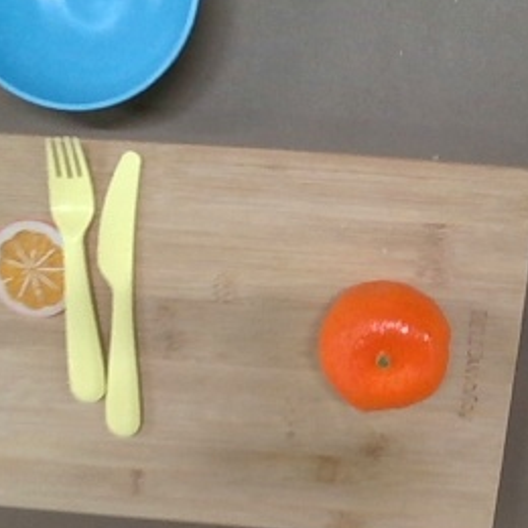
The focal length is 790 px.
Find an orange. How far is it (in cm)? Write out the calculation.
Pixel: (382, 340)
Edge pixels: (319, 345), (449, 345)
Span in pixels = 449 - 319 = 130 px
Actual span ≈ 7.0 cm
Depth = focal length × actual span / span in pixels = 790 × 7.0 / 130 = 42.5 cm
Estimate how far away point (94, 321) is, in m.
0.473
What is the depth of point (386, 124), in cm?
45.6
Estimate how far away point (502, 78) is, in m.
0.447
